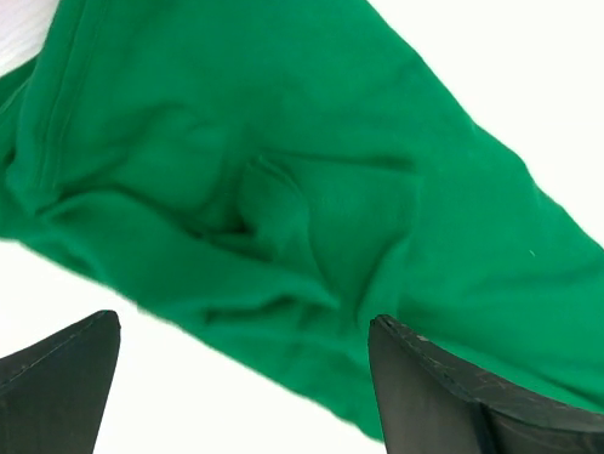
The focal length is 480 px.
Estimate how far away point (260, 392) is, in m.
0.26
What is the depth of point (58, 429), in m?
0.11
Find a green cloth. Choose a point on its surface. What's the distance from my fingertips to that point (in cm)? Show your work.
Where the fingertips would meet: pixel (240, 322), depth ≈ 14.9 cm
Green cloth: pixel (223, 145), depth ≈ 20.4 cm
Forward = object depth − fingertip depth = 20.4 − 14.9 = 5.5 cm
Right of the fingertips ≈ -0.9 cm
Down from the fingertips ≈ -7.0 cm
Straight-line distance = √(forward² + right² + down²) = √(5.5² + (-0.9)² + (-7.0)²) = 8.9 cm
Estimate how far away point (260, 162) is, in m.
0.20
